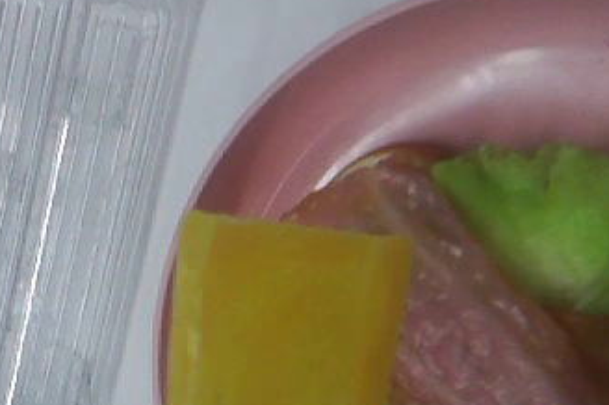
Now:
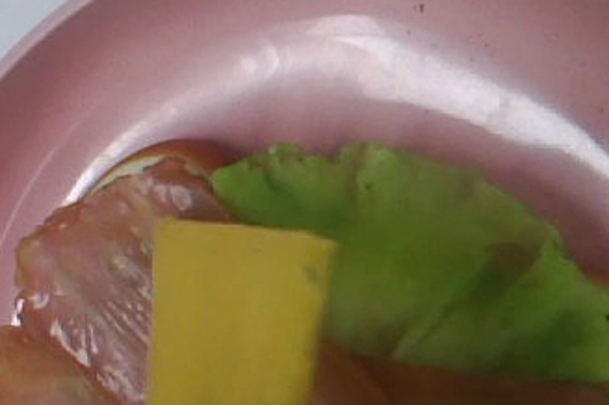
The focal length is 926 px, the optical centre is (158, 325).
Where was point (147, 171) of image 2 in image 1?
[382, 164]
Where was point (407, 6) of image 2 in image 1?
[603, 38]
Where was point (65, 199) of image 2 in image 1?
[316, 185]
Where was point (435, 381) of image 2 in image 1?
[607, 327]
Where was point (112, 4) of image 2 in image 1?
[364, 39]
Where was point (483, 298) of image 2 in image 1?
out of view
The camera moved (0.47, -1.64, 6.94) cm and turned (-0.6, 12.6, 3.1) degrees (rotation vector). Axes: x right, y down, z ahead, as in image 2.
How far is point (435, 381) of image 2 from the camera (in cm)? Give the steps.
Same point in image 1: (607, 327)
Lens distortion: small
Without the rotation = (607, 327) rotated by (0.6, -12.6, -3.1) degrees = (376, 300)
Disparity in y = 300 - 381 = -81 px
Pixels from centre = 300 - 325 = -25 px
Depth = (focal length * move down - pixels from centre * move ahead) / disparity = (926 * (-1.64) - (-25) * 6.94) / (-81) = (-1518.64 - (-173.5)) / (-81) = -1345.14 / (-81) = 16.6 cm
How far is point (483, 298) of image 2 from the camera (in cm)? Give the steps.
Same point in image 1: out of view, so can't triangulate
Estimated depth ~ 16.6 cm
